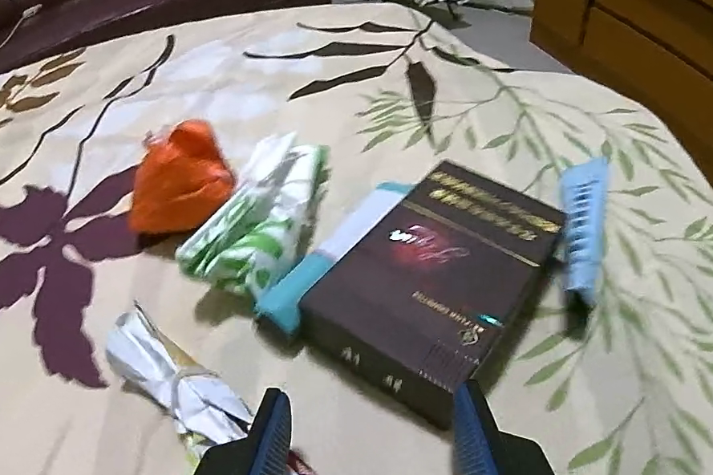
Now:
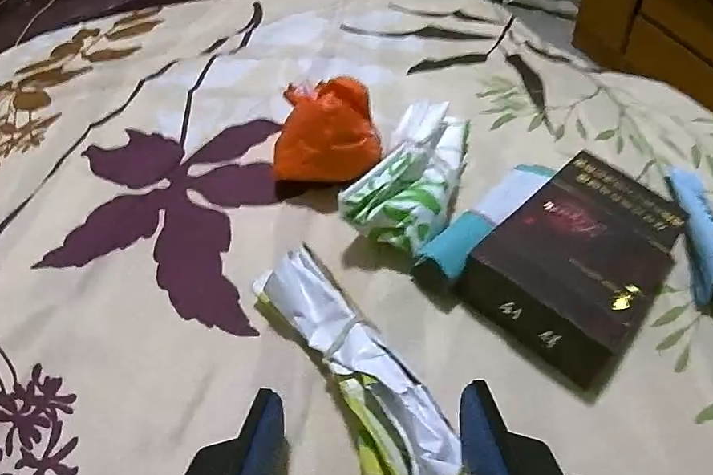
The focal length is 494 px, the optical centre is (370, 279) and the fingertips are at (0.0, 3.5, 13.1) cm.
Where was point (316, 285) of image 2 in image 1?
[148, 344]
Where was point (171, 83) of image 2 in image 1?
[68, 134]
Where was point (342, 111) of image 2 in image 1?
[178, 162]
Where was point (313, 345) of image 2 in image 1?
[159, 399]
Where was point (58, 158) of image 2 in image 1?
out of view
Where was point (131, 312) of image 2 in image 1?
[8, 370]
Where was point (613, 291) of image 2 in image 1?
[463, 324]
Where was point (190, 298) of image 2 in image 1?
[55, 354]
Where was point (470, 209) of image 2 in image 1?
[317, 247]
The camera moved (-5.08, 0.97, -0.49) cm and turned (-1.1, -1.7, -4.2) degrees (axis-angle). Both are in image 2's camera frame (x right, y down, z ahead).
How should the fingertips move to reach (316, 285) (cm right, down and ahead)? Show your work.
Same point in image 1: (148, 344)
Lens distortion: too large to triangulate
Estimated depth ≈ 14.9 cm
Right of the camera = (x − centre x) × depth ÷ focal length = (316 − 370) × 14.9 ÷ 494 = -1.6 cm
Down from the camera = (y − centre y) × depth ÷ focal length = (285 − 279) × 14.9 ÷ 494 = 0.2 cm
From the fingertips = (right, down, depth) − fingertips = (-1.6, 0.2, 14.9) − (0.0, 3.5, 13.1) = (-1.6, -3.3, 1.8) cm
Would the fingertips close on that exact spot? no
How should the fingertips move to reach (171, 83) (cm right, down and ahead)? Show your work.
Same point in image 1: (68, 134)
Lens distortion: too large to triangulate
Estimated depth ≈ 25.8 cm
Right of the camera ≈ -11.8 cm
Down from the camera ≈ -11.6 cm
From the fingertips = (right, down, depth) − fingertips = (-11.8, -11.6, 25.8) − (0.0, 3.5, 13.1) = (-11.8, -15.1, 12.7) cm
Would the fingertips close on that exact spot? no
